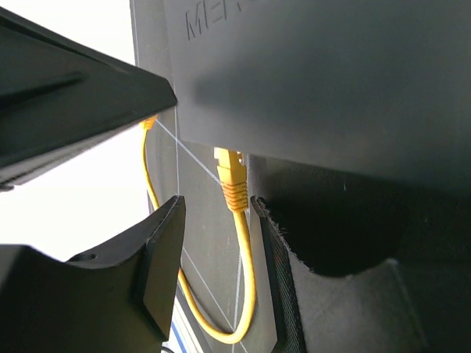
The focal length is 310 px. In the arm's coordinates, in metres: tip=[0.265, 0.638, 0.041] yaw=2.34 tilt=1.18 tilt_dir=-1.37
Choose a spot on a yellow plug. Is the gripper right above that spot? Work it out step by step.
Yellow plug: pixel (231, 176)
Going straight down, the gripper lands at: (232, 201)
Error right in the picture ≈ 0.000 m
Error up in the picture ≈ 0.013 m
Picture right, in the arm's axes = (cos(yaw), sin(yaw)) = (cos(2.34), sin(2.34)) = (-0.696, 0.718)
Picture up, in the arm's axes = (-sin(yaw), cos(yaw)) = (-0.718, -0.696)
Move = error right × picture right + error up × picture up = 0.000 × (-0.696, 0.718) + 0.013 × (-0.718, -0.696) = (-0.009, -0.009) m
Target = tip + move = (0.265, 0.638) + (-0.009, -0.009) = (0.256, 0.629) m
Distance to move = √((-0.009)² + (-0.009)²) = 0.013 m
Lined up (within 0.02 m)? 0.013 < 0.02, so yes
